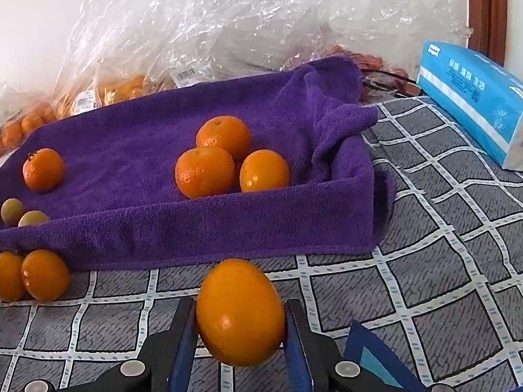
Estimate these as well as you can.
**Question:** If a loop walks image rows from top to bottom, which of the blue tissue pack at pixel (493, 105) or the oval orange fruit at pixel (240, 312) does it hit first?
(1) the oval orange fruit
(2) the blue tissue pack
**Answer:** 2

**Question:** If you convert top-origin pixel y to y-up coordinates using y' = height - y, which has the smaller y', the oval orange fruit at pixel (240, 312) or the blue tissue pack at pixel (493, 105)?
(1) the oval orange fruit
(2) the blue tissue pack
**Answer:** 1

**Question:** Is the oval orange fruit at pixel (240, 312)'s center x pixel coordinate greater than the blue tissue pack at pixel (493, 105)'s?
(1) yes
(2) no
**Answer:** 2

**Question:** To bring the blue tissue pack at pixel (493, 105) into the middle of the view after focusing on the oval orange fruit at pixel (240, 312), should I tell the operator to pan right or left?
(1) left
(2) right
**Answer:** 2

